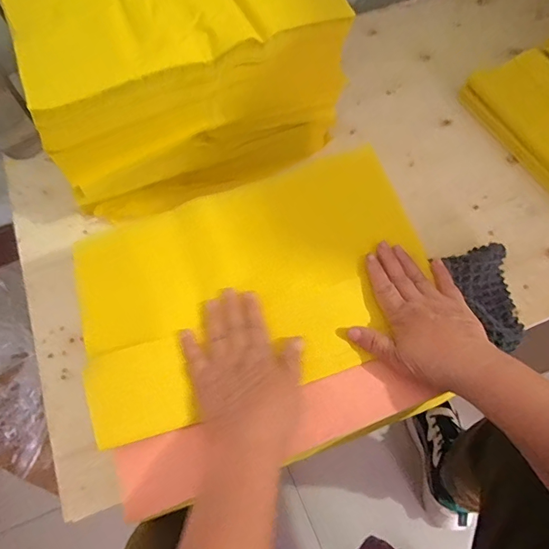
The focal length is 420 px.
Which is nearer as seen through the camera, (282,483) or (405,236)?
(405,236)

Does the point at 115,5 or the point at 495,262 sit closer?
the point at 115,5

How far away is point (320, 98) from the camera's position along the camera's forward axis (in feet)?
1.874

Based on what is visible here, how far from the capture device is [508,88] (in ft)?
2.099

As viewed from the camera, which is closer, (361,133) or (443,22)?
(361,133)

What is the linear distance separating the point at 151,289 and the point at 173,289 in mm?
22

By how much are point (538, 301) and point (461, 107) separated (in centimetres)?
33.2

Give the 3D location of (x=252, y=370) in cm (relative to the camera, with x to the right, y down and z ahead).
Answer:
(-2.0, 8.7, 36.9)

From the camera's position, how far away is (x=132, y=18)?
1.513 ft

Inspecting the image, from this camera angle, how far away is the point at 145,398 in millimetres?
363

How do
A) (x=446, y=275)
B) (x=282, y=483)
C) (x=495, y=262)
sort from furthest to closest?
(x=282, y=483)
(x=495, y=262)
(x=446, y=275)

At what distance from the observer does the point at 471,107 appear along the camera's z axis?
26.45 inches

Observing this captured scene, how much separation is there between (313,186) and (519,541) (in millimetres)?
414

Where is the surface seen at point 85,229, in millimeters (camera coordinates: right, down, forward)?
(-269, -62, 585)

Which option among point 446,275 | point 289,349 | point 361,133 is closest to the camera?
point 289,349

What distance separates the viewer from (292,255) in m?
0.436

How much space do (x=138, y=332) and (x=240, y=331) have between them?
3.84 inches

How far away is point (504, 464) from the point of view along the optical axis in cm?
43.1

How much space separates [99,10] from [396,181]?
1.414 feet

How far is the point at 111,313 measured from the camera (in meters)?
0.392

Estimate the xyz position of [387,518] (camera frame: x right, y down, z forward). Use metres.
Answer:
(0.211, 0.462, 0.774)

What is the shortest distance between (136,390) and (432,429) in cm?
61.1

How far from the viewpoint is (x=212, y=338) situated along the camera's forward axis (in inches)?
15.76
